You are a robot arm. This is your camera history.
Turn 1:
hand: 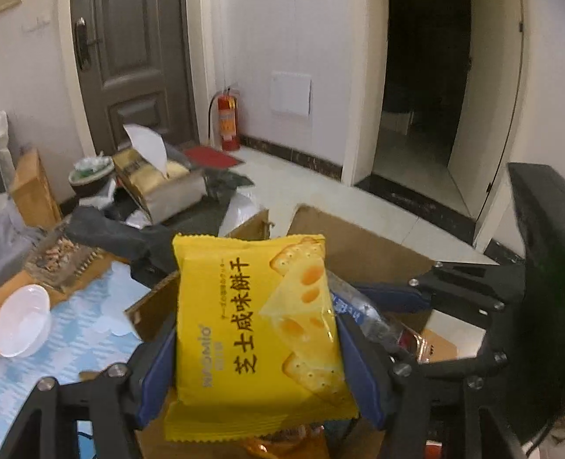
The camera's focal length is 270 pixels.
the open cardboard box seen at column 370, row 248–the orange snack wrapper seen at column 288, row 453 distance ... 6.8 inches
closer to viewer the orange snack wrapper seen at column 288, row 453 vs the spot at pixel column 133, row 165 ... the orange snack wrapper seen at column 288, row 453
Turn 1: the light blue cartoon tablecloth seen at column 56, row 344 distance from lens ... 10.4 inches
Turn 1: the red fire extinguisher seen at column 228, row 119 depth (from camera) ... 71.9 inches
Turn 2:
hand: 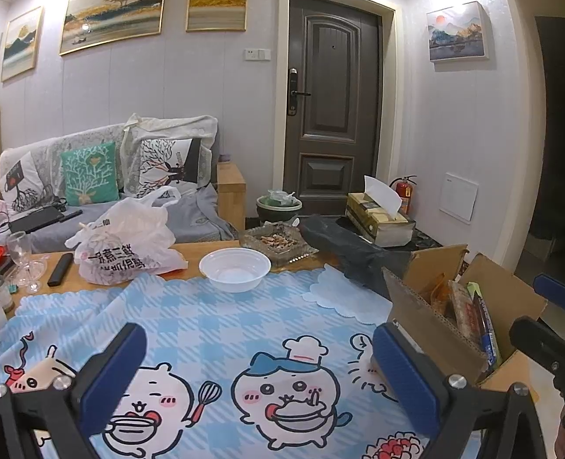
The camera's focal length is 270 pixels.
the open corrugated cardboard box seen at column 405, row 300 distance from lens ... 9.6 inches
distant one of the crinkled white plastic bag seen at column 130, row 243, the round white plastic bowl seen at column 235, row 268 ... the round white plastic bowl
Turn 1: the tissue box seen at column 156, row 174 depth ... 13.6 inches
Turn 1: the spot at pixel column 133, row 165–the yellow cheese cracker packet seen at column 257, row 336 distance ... 14.9 inches
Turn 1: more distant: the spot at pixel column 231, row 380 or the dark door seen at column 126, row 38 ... the dark door seen at column 126, row 38
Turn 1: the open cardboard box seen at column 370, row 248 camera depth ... 8.5 inches
